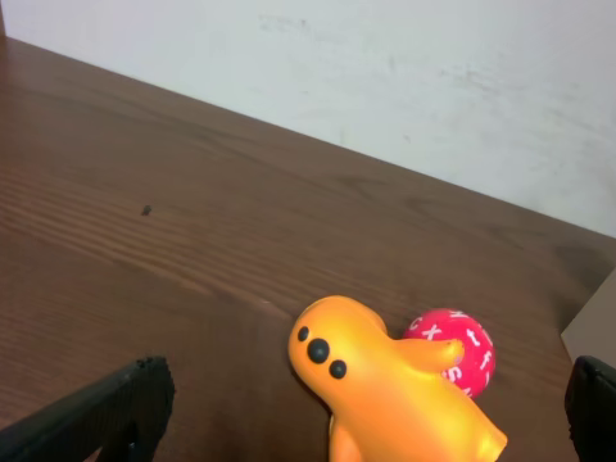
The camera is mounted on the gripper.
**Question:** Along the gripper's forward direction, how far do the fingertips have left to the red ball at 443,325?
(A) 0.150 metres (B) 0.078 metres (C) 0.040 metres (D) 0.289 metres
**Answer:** A

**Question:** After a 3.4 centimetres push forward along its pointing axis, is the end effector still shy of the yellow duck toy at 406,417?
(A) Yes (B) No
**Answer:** A

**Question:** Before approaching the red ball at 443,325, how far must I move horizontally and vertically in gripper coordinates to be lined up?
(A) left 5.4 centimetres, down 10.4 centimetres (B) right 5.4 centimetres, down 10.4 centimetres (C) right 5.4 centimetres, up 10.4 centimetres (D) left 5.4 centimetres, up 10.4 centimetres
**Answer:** B

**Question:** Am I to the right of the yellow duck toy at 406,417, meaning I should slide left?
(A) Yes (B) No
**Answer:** B

